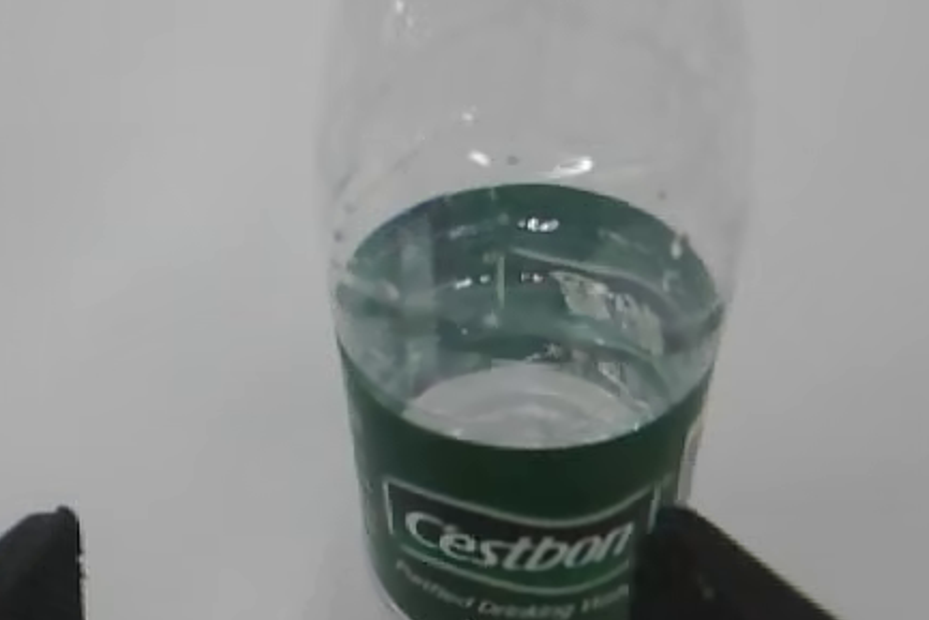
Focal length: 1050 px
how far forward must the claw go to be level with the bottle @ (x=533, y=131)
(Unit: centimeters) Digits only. 21.4
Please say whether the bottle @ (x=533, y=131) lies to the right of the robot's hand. Yes
